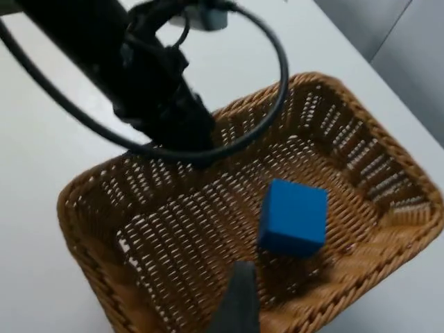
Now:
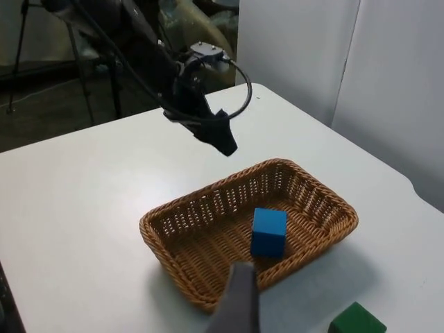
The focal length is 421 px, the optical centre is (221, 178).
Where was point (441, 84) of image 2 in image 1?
out of view
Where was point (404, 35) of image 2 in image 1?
out of view
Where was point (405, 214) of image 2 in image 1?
out of view
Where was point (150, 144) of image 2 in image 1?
hidden
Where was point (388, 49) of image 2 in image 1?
out of view
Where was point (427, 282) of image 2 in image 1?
out of view
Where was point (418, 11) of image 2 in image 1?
out of view
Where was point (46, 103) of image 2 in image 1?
out of view
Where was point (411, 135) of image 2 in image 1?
out of view
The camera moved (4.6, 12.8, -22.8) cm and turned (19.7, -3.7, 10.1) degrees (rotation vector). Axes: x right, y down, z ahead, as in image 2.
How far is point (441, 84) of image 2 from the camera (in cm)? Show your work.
Same point in image 1: out of view, so can't triangulate
Depth by eye ≈ 76.7 cm
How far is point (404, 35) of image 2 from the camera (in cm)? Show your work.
Same point in image 1: out of view, so can't triangulate
Depth by eye ≈ 79.4 cm
